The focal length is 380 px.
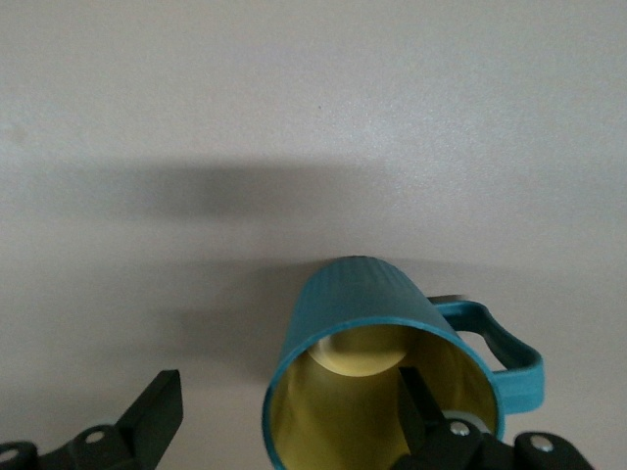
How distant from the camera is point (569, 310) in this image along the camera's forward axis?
0.216 m

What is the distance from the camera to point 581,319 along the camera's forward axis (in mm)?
217

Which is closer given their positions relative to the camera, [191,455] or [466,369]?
[466,369]

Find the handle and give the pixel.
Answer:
[505, 363]

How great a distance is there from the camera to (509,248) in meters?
0.210

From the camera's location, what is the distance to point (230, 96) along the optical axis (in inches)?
7.81

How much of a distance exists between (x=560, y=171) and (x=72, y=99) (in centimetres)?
26.5

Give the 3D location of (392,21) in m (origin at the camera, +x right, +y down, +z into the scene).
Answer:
(0.039, -0.109, 0.190)

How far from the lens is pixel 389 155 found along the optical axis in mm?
202

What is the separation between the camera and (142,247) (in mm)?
215

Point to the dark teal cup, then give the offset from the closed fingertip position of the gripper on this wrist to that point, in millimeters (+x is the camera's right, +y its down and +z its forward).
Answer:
(361,313), offset (27, -33, -31)

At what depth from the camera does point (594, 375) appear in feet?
0.732

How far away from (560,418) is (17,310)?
1.095ft

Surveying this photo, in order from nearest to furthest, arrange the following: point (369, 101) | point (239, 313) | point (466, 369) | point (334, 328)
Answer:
1. point (334, 328)
2. point (466, 369)
3. point (369, 101)
4. point (239, 313)

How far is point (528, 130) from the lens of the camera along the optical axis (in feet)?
0.650

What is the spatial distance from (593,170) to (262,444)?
0.816 ft

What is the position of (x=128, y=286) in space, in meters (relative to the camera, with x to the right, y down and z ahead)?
(-0.109, 0.029, 0.219)

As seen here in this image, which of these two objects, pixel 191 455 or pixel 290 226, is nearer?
pixel 290 226

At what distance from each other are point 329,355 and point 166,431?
0.105 metres
